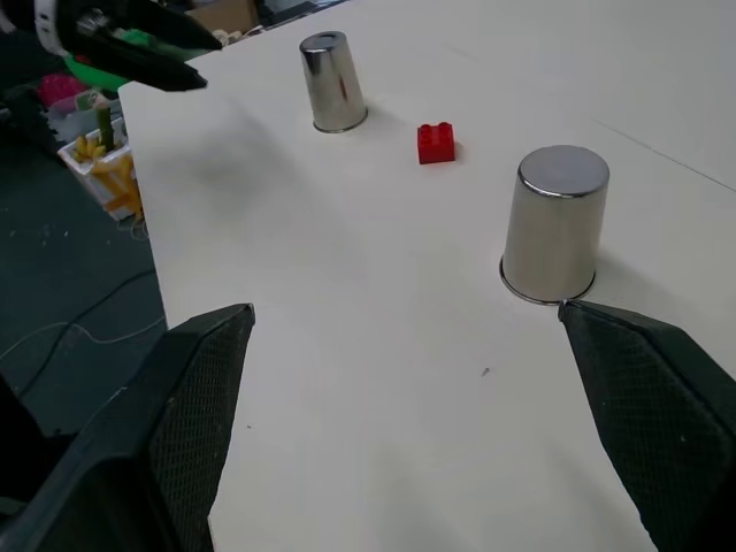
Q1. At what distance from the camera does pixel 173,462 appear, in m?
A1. 0.061 m

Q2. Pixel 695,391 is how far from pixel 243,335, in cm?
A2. 8.0 cm

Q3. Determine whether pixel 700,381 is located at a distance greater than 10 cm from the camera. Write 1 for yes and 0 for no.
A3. 0

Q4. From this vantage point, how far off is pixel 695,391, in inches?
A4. 2.5 in

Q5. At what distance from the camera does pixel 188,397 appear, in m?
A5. 0.066 m

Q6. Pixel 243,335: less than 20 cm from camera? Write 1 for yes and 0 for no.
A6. 1

